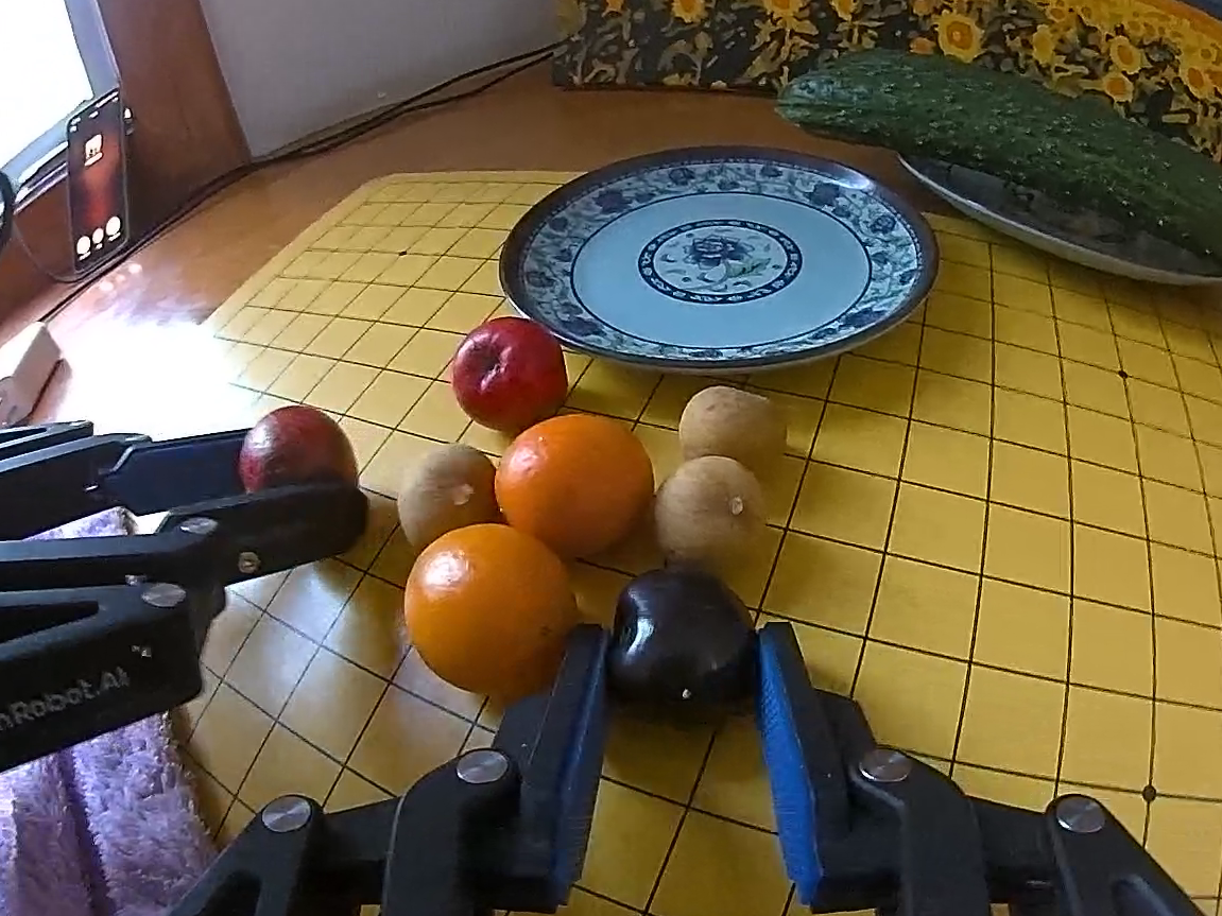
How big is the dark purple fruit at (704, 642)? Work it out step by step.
True size ≈ 2.5 cm
Edges: (612, 642), (755, 642)
Apparent size = 755 - 612 = 143 px
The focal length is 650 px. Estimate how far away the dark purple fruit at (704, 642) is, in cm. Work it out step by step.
Distance from the camera = focal length × true size / apparent size = 650 × 2.5 / 143 = 11.4 cm
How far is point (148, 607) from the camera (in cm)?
7.3
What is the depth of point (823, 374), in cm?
18.3
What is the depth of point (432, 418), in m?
0.183
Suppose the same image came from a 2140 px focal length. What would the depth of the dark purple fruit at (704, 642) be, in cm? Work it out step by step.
Distance from the camera = focal length × true size / apparent size = 2140 × 2.5 / 143 = 37.4 cm
